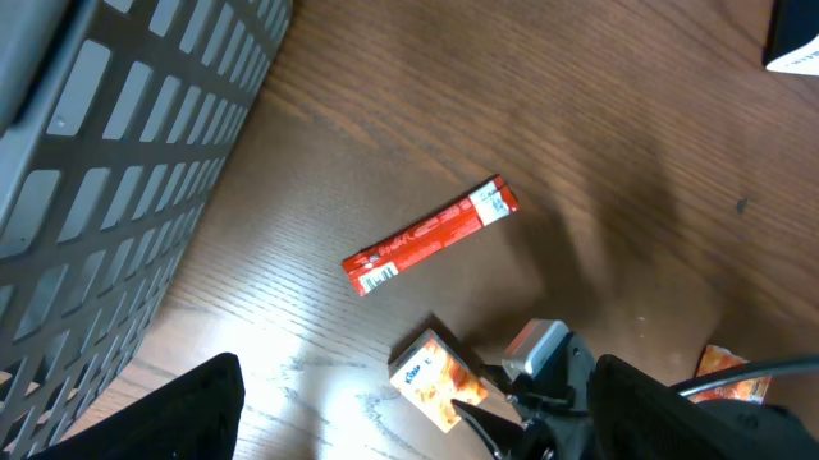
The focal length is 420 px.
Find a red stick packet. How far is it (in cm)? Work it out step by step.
Location: (488, 203)
Endpoints: (350, 279), (509, 191)
Apparent size = √((509 - 350)² + (279 - 191)²) = 182 px
True size ≈ 15.6 cm
Depth = focal length · true size / apparent size = 420 · 15.6 / 182 = 36.0 cm
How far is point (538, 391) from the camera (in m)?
0.238
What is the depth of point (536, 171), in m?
0.365
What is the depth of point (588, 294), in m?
0.388
